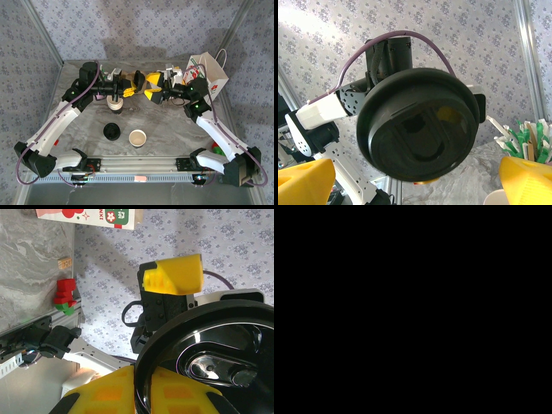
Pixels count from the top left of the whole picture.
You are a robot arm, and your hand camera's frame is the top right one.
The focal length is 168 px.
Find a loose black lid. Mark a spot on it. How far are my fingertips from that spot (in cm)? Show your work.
Where the fingertips would meet: pixel (417, 165), depth ≈ 9.3 cm
Loose black lid: pixel (417, 123), depth ≈ 9.6 cm
Forward = object depth − fingertip depth = 9.6 − 9.3 = 0.3 cm
Right of the fingertips ≈ 0.0 cm
Down from the fingertips ≈ -2.3 cm
Total distance = √(forward² + right² + down²) = √(0.3² + 0.0² + (-2.3)²) = 2.3 cm
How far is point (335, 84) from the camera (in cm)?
70.8
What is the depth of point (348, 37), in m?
0.670
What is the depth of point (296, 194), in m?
0.066
